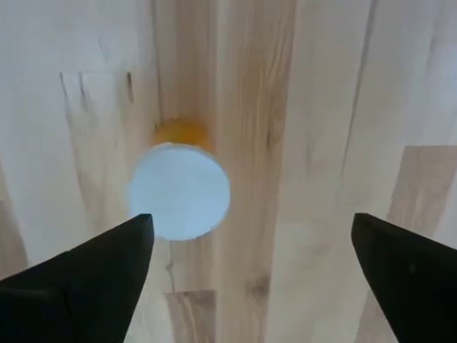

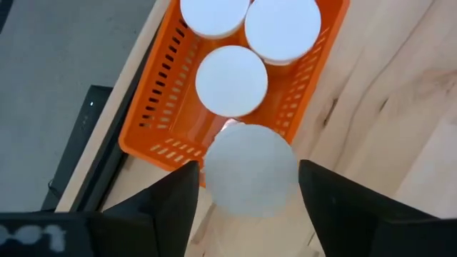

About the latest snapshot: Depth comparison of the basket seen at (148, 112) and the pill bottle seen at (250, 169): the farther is the basket.
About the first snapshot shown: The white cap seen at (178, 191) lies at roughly 13 centimetres from the camera.
